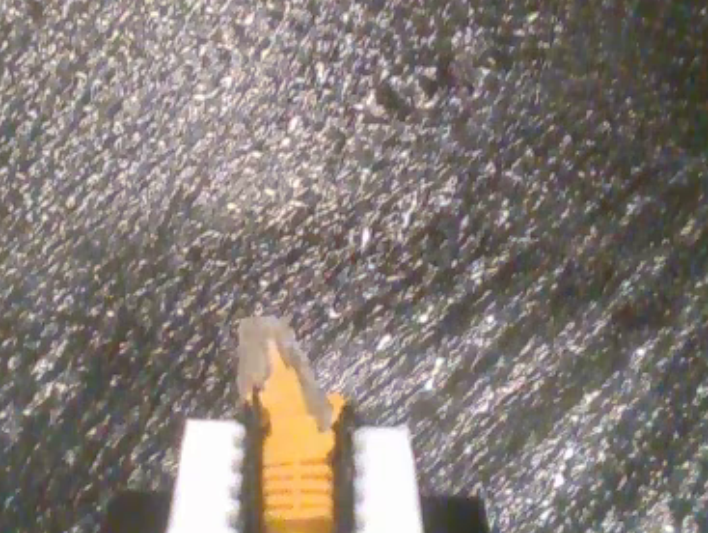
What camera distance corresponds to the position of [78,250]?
0.353m

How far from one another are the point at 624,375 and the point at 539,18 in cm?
11.4

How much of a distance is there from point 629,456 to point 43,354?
6.96 inches

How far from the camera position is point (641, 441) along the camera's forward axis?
358mm

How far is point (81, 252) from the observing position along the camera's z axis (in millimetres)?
354

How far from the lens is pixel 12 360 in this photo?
1.143ft

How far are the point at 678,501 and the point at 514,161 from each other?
11.1 centimetres

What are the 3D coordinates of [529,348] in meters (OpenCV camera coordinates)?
(0.053, 0.025, 0.359)

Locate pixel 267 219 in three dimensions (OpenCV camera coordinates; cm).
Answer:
(-2.7, -1.4, 35.9)

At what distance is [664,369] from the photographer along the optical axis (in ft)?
1.185

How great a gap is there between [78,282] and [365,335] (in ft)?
0.289

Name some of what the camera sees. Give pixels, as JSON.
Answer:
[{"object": "cable", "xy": [294, 464]}]

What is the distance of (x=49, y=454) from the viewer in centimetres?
34.6

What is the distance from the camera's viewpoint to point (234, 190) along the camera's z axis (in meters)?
0.359

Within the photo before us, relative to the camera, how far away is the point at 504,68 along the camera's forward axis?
37.0 centimetres
